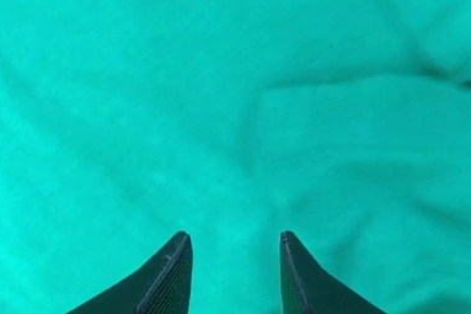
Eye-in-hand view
How deep is the large green cotton t-shirt seen at [387, 72] relative to the fingertips, in the gripper's pointing direction? Answer: approximately 6.7 centimeters
Quick one: is the large green cotton t-shirt seen at [387, 72] leftward of the tool tip? True or false? Answer: false
